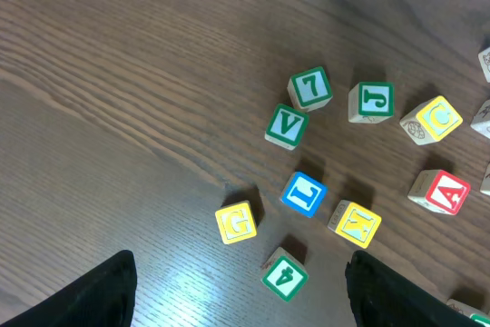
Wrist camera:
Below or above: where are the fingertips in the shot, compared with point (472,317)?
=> above
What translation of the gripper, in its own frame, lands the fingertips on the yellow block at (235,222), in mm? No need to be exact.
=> 2 mm left, 85 mm down and 136 mm forward
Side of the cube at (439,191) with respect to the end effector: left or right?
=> right
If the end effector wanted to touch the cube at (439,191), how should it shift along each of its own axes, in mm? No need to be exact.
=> 170 mm right, 57 mm down and 141 mm forward
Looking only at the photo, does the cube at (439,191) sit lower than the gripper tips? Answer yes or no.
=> no
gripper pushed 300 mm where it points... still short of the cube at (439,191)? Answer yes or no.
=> no
